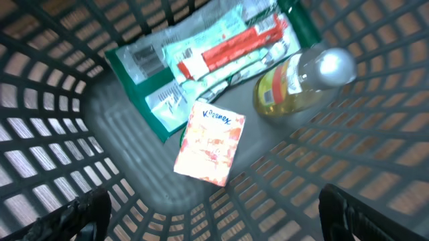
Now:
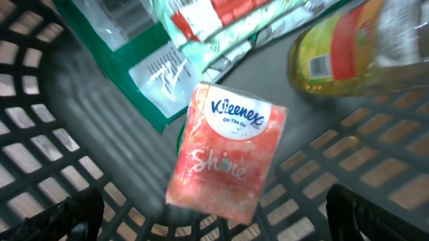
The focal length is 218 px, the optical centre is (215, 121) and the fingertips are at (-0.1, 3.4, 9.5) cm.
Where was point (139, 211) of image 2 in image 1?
[144, 203]
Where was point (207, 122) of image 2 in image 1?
[200, 122]
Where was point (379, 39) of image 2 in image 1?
[287, 80]
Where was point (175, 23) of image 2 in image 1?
[179, 68]
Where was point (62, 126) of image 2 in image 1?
[93, 135]
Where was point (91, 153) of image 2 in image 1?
[111, 156]
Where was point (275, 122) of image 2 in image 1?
[238, 123]
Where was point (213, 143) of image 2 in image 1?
[203, 134]
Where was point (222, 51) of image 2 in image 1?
[209, 86]
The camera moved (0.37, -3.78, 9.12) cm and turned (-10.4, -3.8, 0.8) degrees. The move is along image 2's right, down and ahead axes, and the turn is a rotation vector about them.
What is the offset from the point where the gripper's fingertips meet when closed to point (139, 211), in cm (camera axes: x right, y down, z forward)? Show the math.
Match in image 1: (144, 203)
Lens distortion: small
Corrected for the turn = (144, 203) rotated by (10.4, 3.8, -0.8) degrees = (164, 160)
Disparity in y = 160 - 211 = -51 px
Pixels from centre = 160 - 121 = 39 px
Depth = (focal length · move down - pixels from centre · move ahead) / disparity = (218 · (-3.78) - 39 · 9.12) / (-51) = (-824.04 - 355.68) / (-51) = -1179.72 / (-51) = 23.1 cm
Right of the camera ≈ -8.0 cm
Down from the camera ≈ 9.7 cm
Offset = (right, down, depth) - fingertips = (-8.0, 9.7, 23.1) - (-0.1, 3.4, 9.5) = (-7.9, 6.3, 13.6) cm
Between the fingers? no
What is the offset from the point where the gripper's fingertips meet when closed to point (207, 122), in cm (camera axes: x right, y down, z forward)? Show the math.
Match in image 1: (200, 122)
Lens distortion: small
Corrected for the turn = (200, 122) rotated by (10.4, 3.8, -0.8) degrees = (214, 82)
Disparity in y = 82 - 122 = -40 px
Pixels from centre = 82 - 121 = -39 px
Depth = (focal length · move down - pixels from centre · move ahead) / disparity = (218 · (-3.78) - (-39) · 9.12) / (-40) = (-824.04 - (-355.68)) / (-40) = -468.36 / (-40) = 11.7 cm
Right of the camera = (x - centre x) · depth / focal length = (207 - 215) · 11.7 / 218 = -0.4 cm
Down from the camera = (y - centre y) · depth / focal length = (122 - 121) · 11.7 / 218 = 0.1 cm
Offset = (right, down, depth) - fingertips = (-0.4, 0.1, 11.7) - (-0.1, 3.4, 9.5) = (-0.3, -3.3, 2.2) cm
Between the fingers? no
